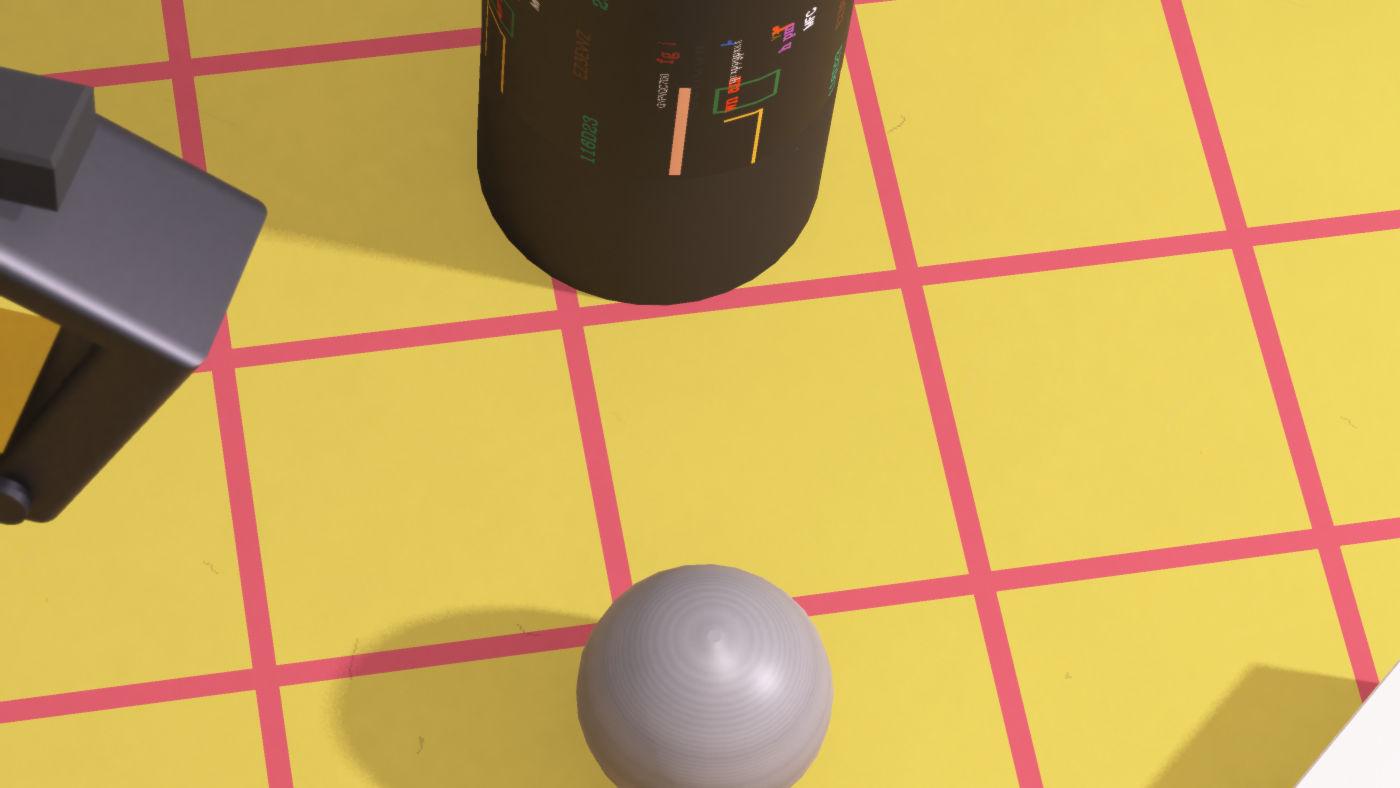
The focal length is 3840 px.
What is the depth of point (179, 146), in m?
0.660
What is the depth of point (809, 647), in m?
0.586
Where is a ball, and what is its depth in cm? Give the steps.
Location: (704, 683)
Endpoints: (578, 676), (831, 676)
Size in pixels = 831 - 578 = 253 px
Physical size ≈ 3.9 cm
Distance from the camera = focal length × physical size / size in pixels = 3840 × 3.9 / 253 = 59.2 cm
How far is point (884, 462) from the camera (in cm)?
64.0
